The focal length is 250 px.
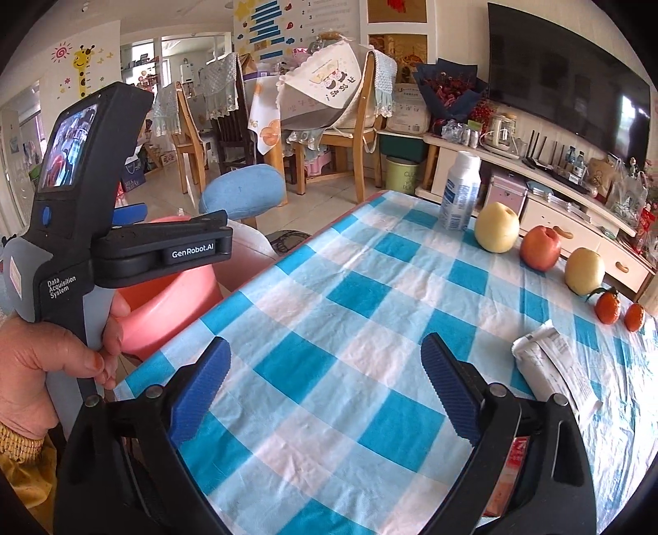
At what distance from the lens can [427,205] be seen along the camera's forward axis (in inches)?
18.34

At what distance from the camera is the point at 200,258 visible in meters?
0.127

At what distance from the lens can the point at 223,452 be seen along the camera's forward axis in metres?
0.147

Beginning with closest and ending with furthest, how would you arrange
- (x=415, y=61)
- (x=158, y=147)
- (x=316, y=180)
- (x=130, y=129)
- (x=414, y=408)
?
(x=130, y=129)
(x=414, y=408)
(x=415, y=61)
(x=316, y=180)
(x=158, y=147)

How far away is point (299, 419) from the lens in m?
0.174

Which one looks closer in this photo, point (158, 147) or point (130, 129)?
point (130, 129)

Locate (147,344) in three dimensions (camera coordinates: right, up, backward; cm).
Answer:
(-19.0, -8.0, -21.1)

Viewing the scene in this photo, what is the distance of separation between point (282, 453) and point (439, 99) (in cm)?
149.6

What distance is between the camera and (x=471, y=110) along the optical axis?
1.042 meters

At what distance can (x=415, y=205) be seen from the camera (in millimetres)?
463

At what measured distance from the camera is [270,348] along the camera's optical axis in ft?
0.746

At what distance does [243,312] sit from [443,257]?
0.276 m

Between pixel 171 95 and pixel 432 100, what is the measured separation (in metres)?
1.591

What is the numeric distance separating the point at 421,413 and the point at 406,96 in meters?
1.632

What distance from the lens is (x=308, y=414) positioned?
0.584ft

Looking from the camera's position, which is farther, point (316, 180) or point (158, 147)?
point (158, 147)

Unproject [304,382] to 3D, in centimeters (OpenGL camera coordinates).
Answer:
(-1.7, -9.8, -20.1)

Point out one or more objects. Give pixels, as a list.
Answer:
- white wrapper [554,362]
